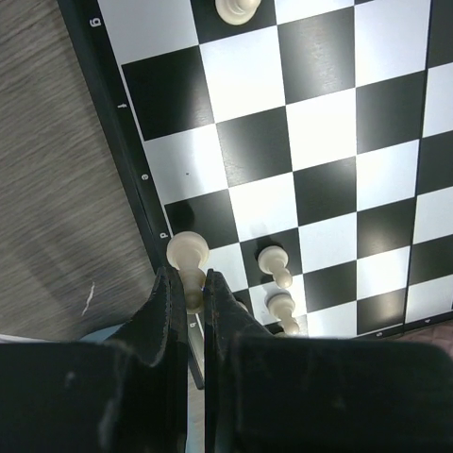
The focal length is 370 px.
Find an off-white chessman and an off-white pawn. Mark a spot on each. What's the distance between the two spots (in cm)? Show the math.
Off-white chessman: pixel (282, 306), depth ≈ 21.0 cm
Off-white pawn: pixel (274, 257), depth ≈ 19.1 cm
Gap in the image plane ≈ 3.1 cm
Depth gap = 21.0 - 19.1 = 1.9 cm
Straight-line distance = sqrt(gap in the image plane^2 + depth gap^2) = sqrt(3.1^2 + 1.9^2) = 3.6 cm
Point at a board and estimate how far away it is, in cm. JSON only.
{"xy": [328, 131], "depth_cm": 16.8}
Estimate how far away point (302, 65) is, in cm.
15.2
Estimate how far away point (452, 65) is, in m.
0.160
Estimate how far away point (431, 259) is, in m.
0.216
